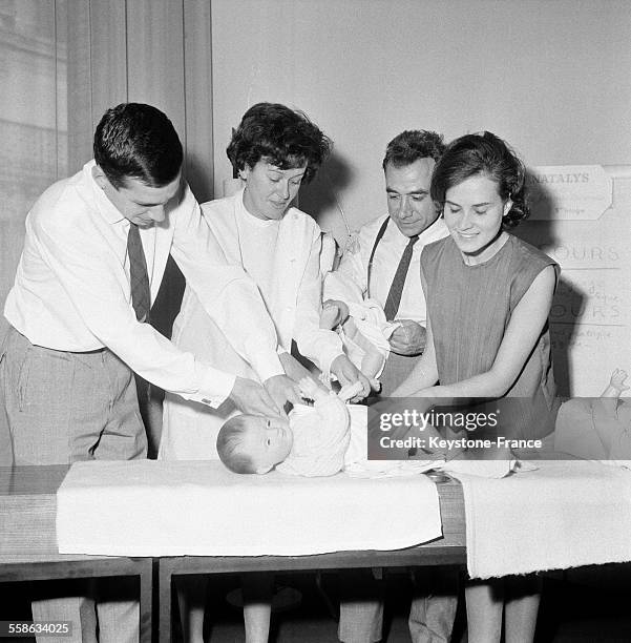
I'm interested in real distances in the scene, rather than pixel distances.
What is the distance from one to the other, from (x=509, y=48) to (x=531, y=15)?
0.60 ft

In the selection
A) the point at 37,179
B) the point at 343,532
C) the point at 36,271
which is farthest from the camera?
the point at 37,179

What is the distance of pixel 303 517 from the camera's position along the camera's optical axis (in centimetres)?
194

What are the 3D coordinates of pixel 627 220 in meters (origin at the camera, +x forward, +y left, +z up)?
(3.88, -1.45, 0.47)

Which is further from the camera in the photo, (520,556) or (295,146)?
(295,146)

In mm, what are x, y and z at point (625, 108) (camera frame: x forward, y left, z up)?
(3906, -1453, 997)

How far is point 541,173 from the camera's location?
3895 mm

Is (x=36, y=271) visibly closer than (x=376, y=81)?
Yes

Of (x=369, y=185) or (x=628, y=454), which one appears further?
(x=369, y=185)

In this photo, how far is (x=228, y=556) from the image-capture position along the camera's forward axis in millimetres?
1932

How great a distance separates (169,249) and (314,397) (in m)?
0.73

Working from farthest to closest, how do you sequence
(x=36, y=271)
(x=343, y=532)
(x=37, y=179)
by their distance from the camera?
(x=37, y=179), (x=36, y=271), (x=343, y=532)

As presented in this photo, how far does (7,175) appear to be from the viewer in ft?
11.2

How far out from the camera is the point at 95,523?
1897 mm

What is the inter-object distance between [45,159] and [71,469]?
1.82m

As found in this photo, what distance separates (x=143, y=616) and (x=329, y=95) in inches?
106

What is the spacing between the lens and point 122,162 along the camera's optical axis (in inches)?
83.3

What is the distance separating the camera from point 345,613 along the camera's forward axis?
2756mm

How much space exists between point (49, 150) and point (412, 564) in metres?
2.42

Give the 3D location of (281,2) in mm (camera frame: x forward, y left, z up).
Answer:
(3904, 157, 1494)

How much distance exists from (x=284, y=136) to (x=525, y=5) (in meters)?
1.87

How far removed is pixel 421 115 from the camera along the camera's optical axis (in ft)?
13.0

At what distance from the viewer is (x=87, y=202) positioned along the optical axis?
91.2 inches
